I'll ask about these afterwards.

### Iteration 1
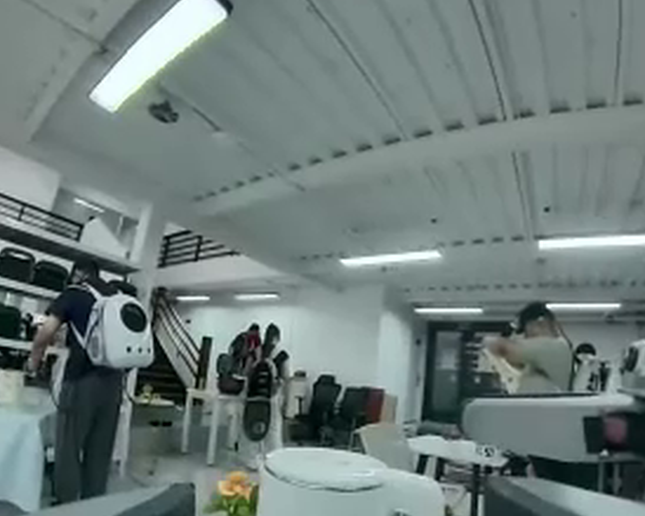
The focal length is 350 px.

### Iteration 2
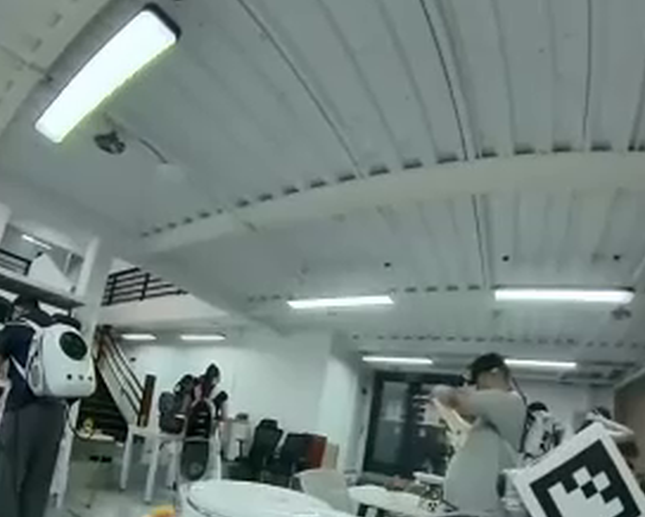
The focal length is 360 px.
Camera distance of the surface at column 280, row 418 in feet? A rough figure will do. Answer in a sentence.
Along the camera's viewing axis, the surface at column 280, row 418 is 15 feet out.
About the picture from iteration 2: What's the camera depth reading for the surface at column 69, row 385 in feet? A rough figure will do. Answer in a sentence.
In camera coordinates, the surface at column 69, row 385 has a depth of 5 feet.
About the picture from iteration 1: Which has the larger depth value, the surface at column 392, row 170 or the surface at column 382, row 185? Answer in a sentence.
Comparing the surface at column 382, row 185 and the surface at column 392, row 170, the more distant object is the surface at column 382, row 185.
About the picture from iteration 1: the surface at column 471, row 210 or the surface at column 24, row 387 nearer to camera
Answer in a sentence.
Of the two, the surface at column 471, row 210 and the surface at column 24, row 387, the one nearest the camera is the surface at column 24, row 387.
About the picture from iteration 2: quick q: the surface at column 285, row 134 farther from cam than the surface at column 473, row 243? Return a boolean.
False
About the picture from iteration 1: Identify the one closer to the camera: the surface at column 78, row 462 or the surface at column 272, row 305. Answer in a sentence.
Comparing the surface at column 78, row 462 with the surface at column 272, row 305, the nearer to the camera is the surface at column 78, row 462.
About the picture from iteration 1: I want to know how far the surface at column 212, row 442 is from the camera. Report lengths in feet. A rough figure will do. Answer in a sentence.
In camera coordinates, the surface at column 212, row 442 has a depth of 11 feet.
